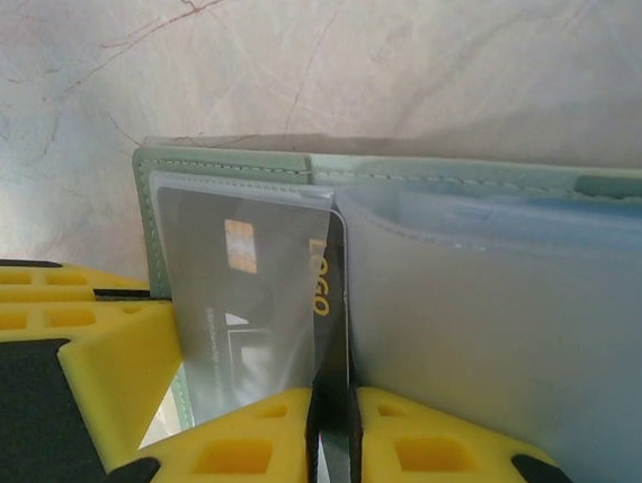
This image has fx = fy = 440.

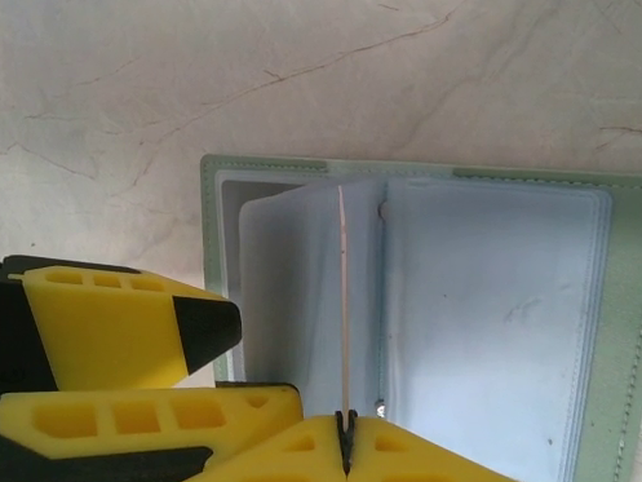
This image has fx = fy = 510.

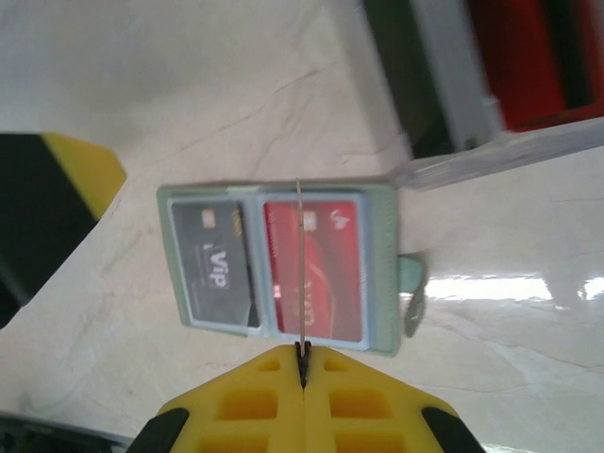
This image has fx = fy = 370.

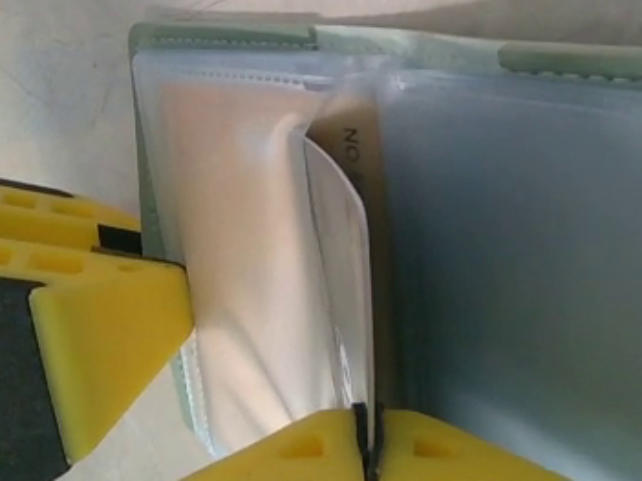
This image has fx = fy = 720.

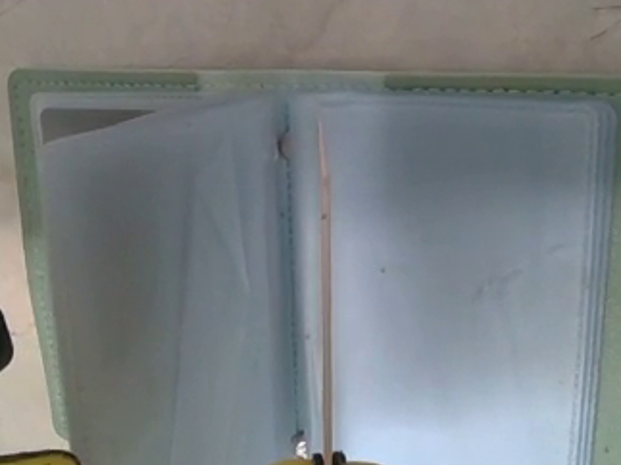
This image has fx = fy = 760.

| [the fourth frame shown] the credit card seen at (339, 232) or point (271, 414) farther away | Point (271, 414). |
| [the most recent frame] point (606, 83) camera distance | 13.4 centimetres. |
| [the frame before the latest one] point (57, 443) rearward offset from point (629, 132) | 5.5 centimetres. |
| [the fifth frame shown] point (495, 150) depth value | 14.6 centimetres. |
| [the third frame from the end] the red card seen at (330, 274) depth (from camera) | 21.8 centimetres. |
